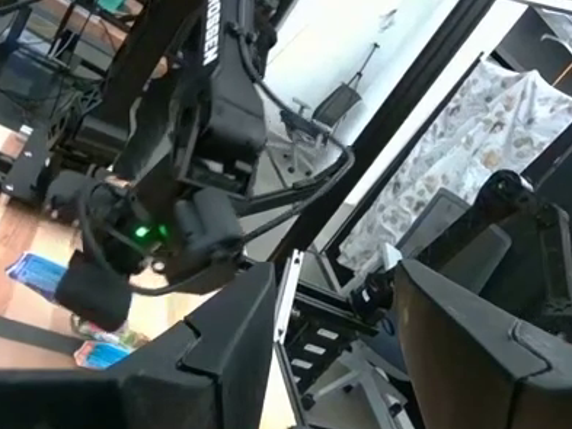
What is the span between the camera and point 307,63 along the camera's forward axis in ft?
15.054

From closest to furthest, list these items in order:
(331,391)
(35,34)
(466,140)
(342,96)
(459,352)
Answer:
(459,352)
(331,391)
(466,140)
(35,34)
(342,96)

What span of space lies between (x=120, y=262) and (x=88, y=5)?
6.087 ft

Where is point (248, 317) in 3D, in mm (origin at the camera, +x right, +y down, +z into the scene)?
(-6, 16, 76)

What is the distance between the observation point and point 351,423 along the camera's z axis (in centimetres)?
217.7

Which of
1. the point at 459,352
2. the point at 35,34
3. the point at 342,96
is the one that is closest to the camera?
the point at 459,352

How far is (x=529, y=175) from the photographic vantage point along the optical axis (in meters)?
2.297

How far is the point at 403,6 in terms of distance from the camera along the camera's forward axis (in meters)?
4.470

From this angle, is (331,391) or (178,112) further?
(331,391)

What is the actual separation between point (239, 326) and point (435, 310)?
0.034 metres

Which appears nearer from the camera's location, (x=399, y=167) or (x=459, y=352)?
(x=459, y=352)

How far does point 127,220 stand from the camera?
0.432 meters

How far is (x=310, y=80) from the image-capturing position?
4713mm

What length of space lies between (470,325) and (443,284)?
0.058 feet

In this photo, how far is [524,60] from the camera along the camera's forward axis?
4013mm

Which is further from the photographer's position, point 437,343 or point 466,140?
point 466,140

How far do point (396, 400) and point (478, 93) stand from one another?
1945mm

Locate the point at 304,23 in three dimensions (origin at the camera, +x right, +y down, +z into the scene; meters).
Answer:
(0.180, -1.790, 4.362)

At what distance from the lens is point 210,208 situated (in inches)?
15.46

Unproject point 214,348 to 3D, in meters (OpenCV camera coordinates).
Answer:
(-0.010, 0.019, 0.066)

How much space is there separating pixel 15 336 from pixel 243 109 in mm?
326

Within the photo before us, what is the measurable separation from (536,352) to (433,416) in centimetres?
2.8

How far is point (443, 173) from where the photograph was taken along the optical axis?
288.4 cm
